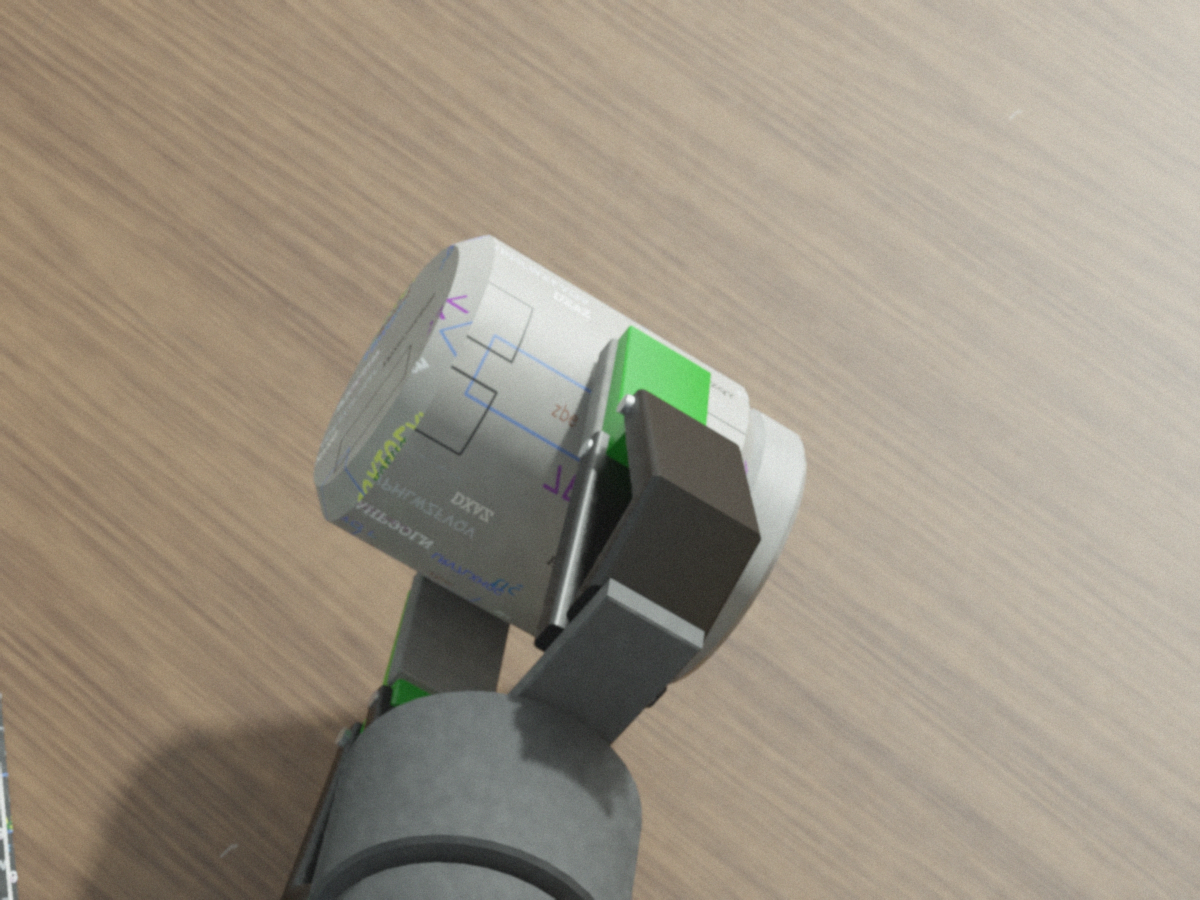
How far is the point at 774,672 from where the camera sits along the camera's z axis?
0.764 metres

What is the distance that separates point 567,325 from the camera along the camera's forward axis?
2.216ft

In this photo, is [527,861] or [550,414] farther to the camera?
[550,414]

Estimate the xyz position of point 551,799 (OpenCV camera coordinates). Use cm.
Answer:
(-0.9, 6.8, 57.6)

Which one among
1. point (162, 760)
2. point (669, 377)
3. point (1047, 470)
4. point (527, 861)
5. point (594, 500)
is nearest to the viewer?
point (527, 861)

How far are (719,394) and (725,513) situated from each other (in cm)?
10.6

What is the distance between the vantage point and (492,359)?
26.05 inches

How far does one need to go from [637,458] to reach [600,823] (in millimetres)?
74

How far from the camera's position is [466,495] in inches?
26.20

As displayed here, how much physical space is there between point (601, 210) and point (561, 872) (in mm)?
322

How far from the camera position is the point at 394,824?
568mm

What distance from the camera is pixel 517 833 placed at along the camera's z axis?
565 millimetres

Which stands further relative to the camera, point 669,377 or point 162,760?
point 162,760

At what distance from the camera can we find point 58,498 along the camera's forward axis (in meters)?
0.789

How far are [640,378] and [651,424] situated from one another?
0.046 meters

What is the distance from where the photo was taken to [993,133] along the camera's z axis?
87.1cm

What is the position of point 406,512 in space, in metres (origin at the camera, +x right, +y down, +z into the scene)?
(-0.044, 0.014, 0.670)

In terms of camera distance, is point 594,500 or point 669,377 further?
point 669,377

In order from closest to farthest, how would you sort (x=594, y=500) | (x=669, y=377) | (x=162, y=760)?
(x=594, y=500), (x=669, y=377), (x=162, y=760)

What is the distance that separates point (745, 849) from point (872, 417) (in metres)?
0.137

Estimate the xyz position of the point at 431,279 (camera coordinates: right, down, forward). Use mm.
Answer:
(-40, -40, 697)

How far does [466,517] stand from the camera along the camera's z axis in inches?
26.32
